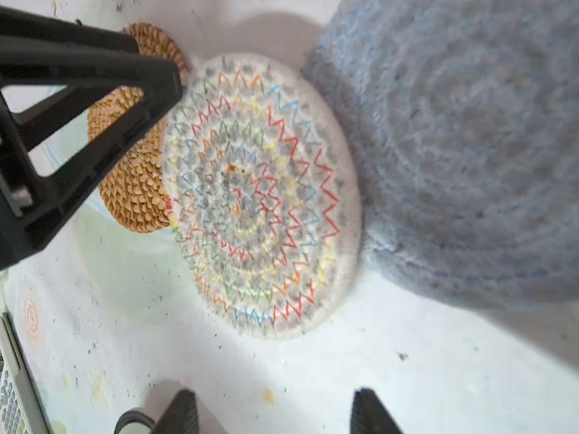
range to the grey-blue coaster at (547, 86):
4 inches
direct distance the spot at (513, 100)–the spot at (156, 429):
4 inches
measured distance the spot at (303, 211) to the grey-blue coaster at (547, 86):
3 inches
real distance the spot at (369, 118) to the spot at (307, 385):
4 inches
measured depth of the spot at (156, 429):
3 inches
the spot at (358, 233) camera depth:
5 inches
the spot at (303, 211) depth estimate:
5 inches
